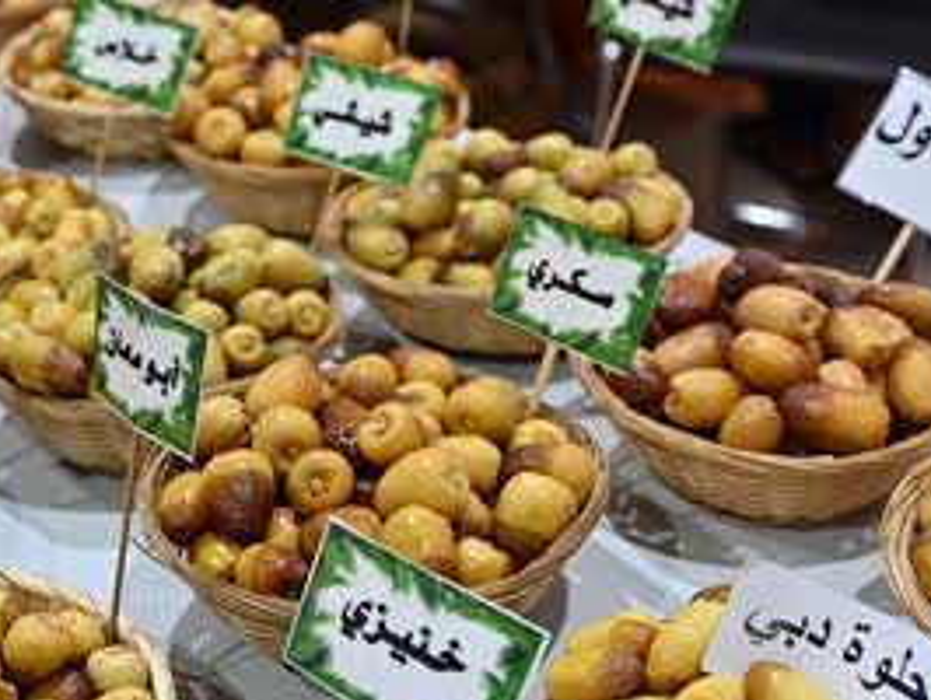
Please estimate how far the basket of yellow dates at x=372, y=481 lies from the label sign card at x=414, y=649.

0.21 meters.

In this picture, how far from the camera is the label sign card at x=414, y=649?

1.06 meters.

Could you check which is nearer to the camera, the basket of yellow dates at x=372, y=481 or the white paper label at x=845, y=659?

The white paper label.

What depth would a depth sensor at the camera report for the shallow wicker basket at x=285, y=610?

1.19 meters.

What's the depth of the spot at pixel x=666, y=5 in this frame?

1.50 meters.

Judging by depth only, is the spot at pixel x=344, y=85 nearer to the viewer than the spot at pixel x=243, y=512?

No.

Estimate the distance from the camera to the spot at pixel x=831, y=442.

1.29 meters.

